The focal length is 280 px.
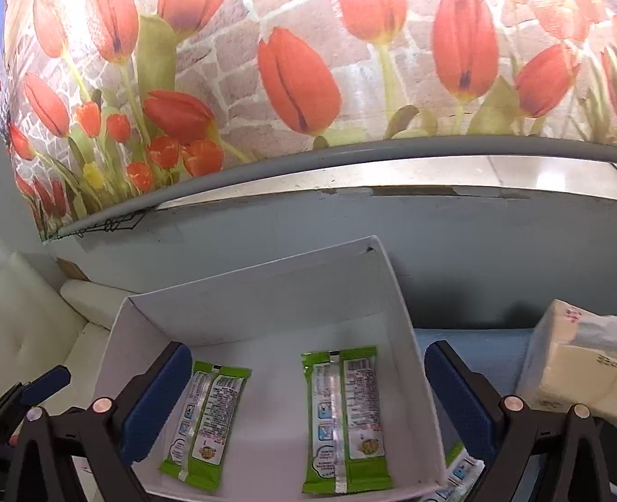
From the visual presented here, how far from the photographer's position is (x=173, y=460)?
224mm

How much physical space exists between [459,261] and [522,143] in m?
0.161

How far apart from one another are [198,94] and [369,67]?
158 mm

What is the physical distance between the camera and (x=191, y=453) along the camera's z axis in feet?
0.749

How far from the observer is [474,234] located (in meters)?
0.277

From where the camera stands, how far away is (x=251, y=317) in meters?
0.306

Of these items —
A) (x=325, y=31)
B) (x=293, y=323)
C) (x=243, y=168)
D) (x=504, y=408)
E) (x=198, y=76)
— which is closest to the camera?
(x=504, y=408)

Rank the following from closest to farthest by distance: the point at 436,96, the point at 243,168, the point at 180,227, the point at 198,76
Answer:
the point at 436,96 < the point at 198,76 < the point at 243,168 < the point at 180,227

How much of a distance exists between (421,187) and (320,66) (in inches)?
6.06

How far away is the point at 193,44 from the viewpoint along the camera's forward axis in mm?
187

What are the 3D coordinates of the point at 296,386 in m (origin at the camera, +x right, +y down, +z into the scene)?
(-0.012, 0.143, 0.276)

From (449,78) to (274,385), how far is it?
342mm

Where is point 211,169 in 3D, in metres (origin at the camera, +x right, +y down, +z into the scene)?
(-0.105, -0.089, 0.287)

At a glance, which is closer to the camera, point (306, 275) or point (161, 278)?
point (306, 275)

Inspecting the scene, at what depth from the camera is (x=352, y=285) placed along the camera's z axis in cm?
28.2

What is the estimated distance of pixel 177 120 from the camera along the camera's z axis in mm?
248

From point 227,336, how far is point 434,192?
291mm

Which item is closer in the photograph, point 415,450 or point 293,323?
point 415,450

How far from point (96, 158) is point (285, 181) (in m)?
0.276

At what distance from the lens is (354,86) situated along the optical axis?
0.661 ft

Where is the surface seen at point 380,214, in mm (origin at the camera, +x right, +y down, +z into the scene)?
(79, -41, 304)

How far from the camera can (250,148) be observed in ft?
0.859

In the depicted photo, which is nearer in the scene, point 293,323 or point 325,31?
point 325,31
